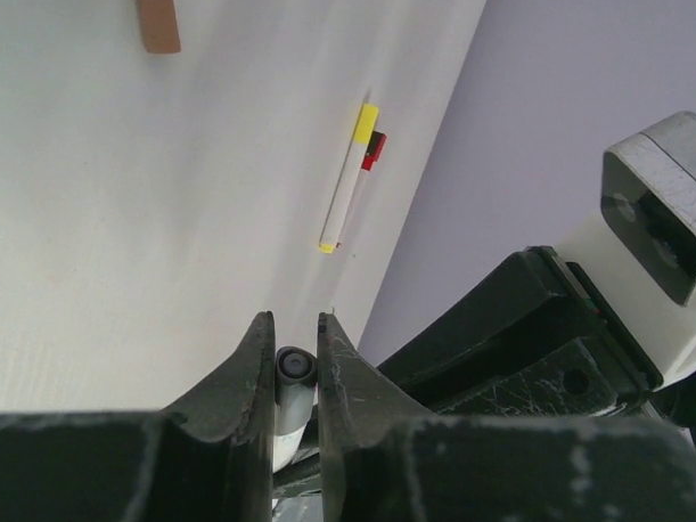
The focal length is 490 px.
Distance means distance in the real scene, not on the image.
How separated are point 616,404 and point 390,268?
569 mm

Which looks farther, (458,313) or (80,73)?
(458,313)

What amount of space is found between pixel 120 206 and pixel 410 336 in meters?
0.566

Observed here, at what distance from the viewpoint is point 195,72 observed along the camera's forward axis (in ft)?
0.664

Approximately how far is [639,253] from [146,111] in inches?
7.11

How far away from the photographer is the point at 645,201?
0.462 feet

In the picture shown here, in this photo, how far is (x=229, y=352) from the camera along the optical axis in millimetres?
326

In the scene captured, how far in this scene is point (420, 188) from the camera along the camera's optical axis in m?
0.708

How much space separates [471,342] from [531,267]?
33 mm

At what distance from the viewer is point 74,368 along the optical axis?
0.198 m

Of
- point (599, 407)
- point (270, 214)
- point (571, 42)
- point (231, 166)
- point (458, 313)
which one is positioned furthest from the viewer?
point (571, 42)

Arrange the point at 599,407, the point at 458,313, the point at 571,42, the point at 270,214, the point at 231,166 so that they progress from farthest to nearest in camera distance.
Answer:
the point at 571,42 > the point at 270,214 > the point at 231,166 > the point at 458,313 > the point at 599,407

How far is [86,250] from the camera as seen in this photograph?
0.182 metres

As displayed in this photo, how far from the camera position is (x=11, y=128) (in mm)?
138

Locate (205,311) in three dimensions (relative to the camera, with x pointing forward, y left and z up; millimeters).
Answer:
(281, 84, -30)

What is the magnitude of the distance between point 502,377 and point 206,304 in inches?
6.80

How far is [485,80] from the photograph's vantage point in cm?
68.6

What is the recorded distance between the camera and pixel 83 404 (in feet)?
0.690

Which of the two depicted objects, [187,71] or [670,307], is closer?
[670,307]

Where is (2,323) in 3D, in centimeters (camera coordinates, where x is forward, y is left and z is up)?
(15.8, 12.0, -2.2)

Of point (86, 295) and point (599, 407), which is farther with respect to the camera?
point (86, 295)

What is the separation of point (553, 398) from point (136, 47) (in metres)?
0.185

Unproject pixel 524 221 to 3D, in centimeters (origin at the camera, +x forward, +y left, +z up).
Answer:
(67.1, -23.1, 5.2)
